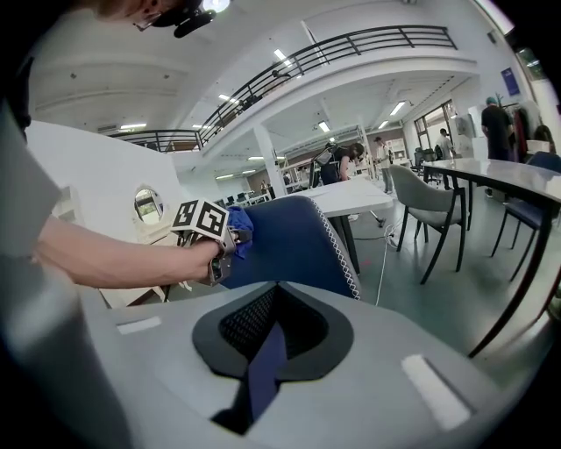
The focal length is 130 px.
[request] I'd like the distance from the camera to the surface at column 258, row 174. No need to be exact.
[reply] 255 inches.
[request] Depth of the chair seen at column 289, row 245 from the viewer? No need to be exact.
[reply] 11 inches.
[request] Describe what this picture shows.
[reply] A wide-angle view of a bright, two-level indoor space with tables, chairs and several people, with a person's arm at the left beside a device covered in black-and-white square markers.
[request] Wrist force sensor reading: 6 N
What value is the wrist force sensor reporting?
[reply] 6 N
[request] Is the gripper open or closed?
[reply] I can't tell for sure.
